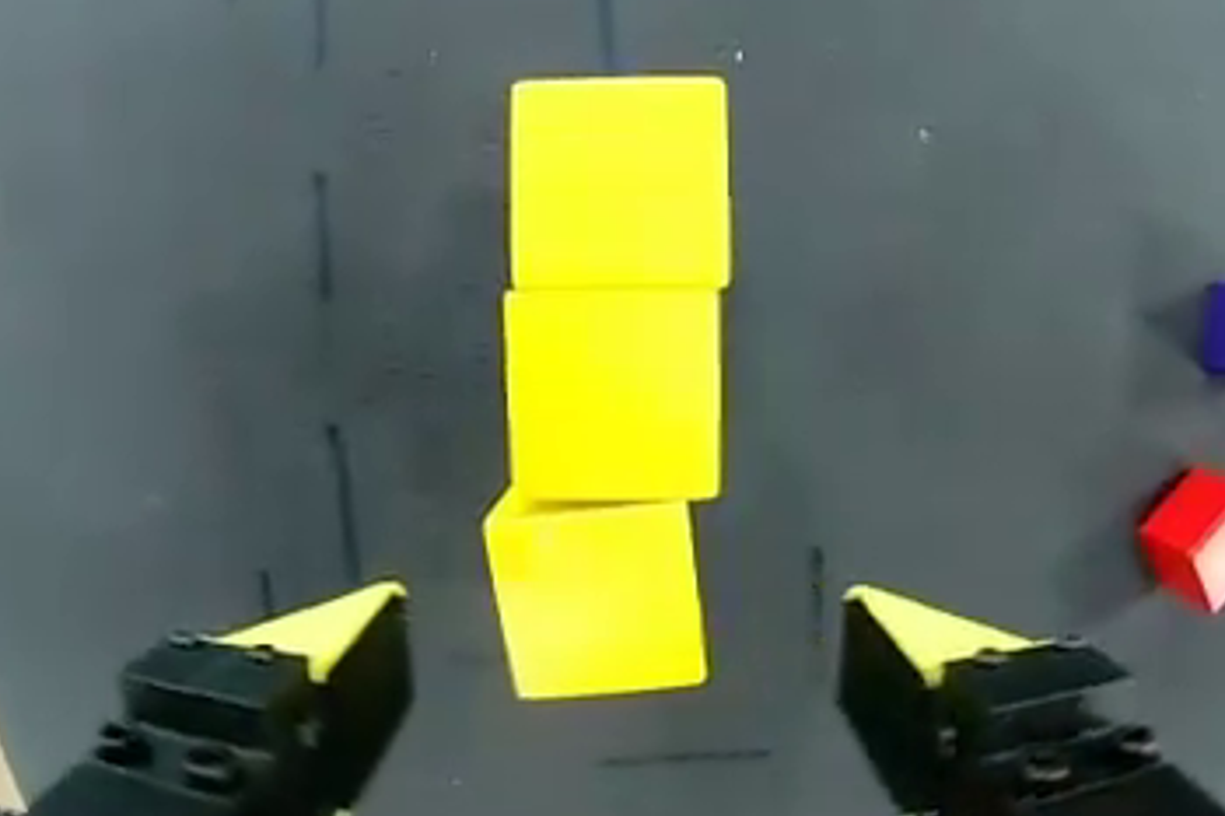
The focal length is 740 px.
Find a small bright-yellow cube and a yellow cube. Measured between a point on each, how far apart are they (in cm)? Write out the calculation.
Small bright-yellow cube: pixel (607, 369), depth ≈ 10.2 cm
Yellow cube: pixel (614, 159), depth ≈ 10.2 cm
Offset across the image ≈ 2.9 cm
Depth offset = 10.2 - 10.2 = 0.0 cm
Straight-line distance = sqrt(offset across the image^2 + depth offset^2) = sqrt(2.9^2 + 0.0^2) = 2.9 cm
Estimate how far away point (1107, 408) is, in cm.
18.6
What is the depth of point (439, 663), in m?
0.196
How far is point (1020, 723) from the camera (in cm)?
6.1
